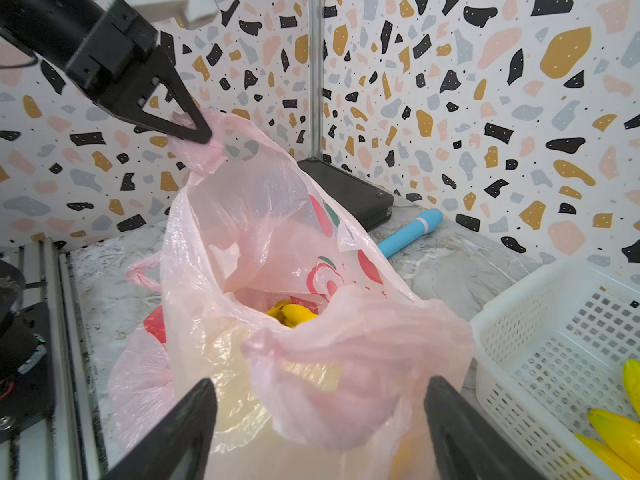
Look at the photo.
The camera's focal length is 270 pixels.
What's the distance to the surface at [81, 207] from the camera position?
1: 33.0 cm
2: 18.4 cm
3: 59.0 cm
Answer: 3
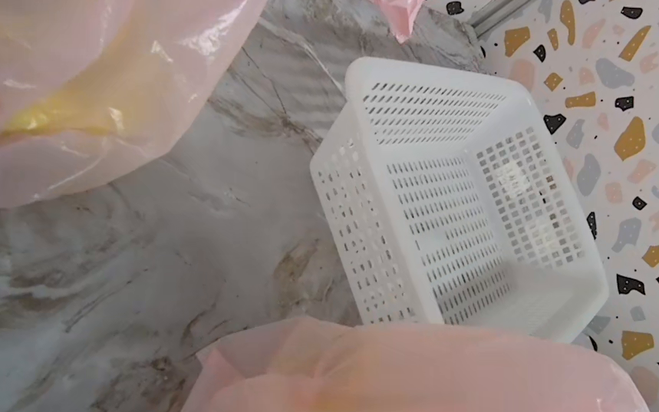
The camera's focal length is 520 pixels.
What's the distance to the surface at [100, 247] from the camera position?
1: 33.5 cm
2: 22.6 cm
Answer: 1
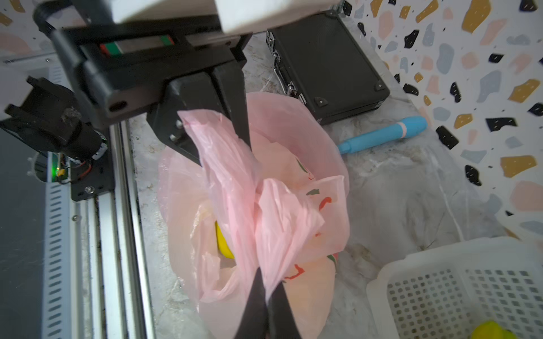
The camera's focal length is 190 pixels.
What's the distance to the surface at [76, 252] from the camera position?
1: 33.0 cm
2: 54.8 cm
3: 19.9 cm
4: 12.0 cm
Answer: 1
